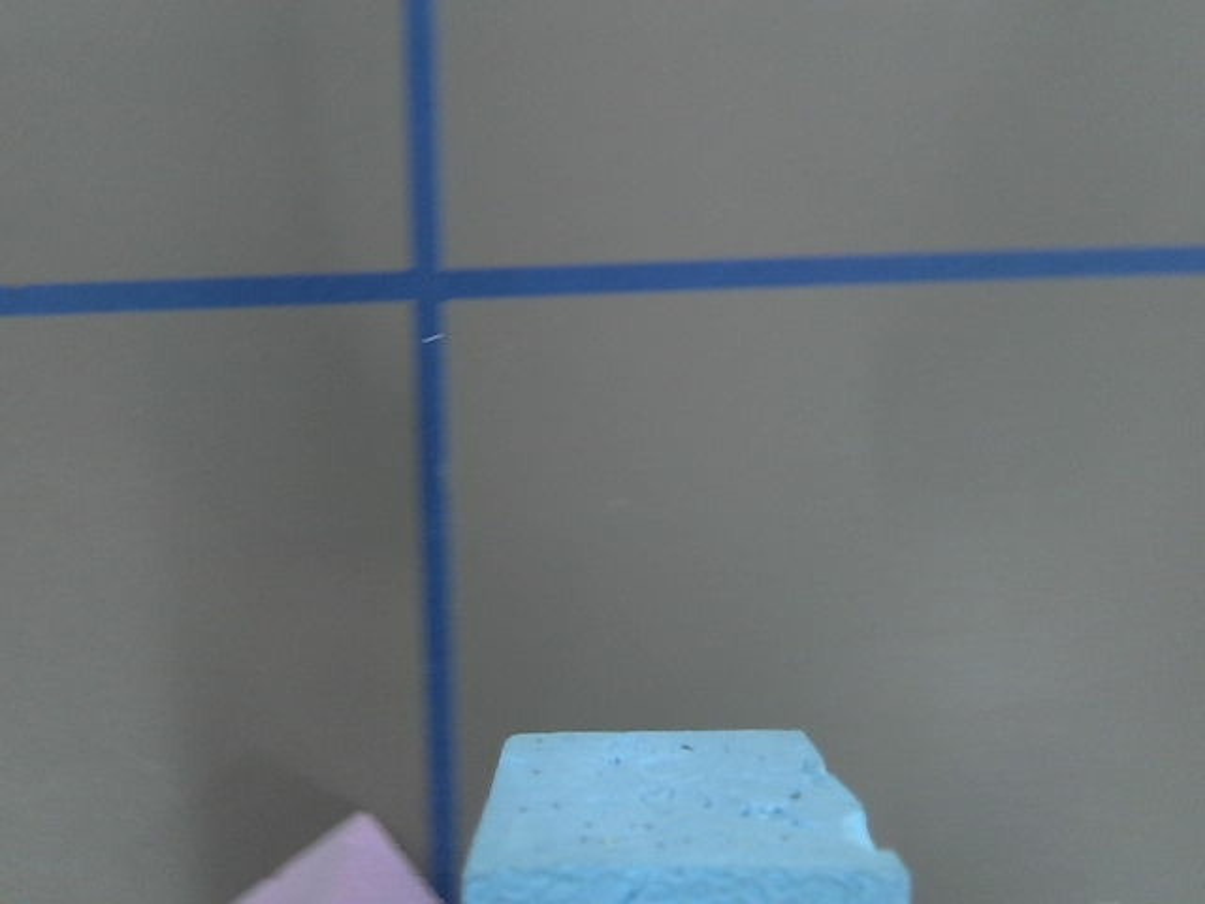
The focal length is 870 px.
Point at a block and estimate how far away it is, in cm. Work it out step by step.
Location: (629, 818)
Edges: (482, 817), (865, 817)
Size in the image = 865 − 482 = 383 px
Physical size ≈ 5.4 cm
Depth = focal length × physical size / size in the image = 870 × 5.4 / 383 = 12.3 cm
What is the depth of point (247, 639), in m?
0.31
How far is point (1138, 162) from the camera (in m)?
0.32
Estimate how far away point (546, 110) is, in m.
0.30
